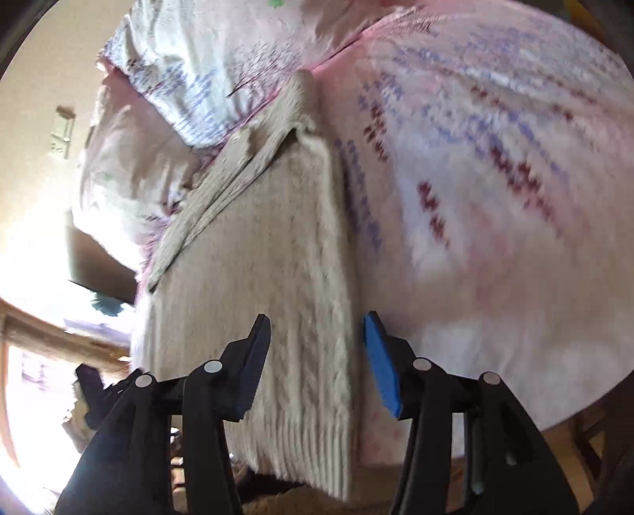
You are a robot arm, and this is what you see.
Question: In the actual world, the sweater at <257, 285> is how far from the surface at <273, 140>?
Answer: about 0.160 m

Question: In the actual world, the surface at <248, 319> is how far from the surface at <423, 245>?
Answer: about 0.152 m

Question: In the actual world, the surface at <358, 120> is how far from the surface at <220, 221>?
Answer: about 0.210 m

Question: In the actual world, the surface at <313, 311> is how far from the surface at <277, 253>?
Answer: about 0.063 m

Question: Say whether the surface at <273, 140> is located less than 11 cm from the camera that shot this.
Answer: no

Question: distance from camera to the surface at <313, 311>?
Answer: about 0.154 m

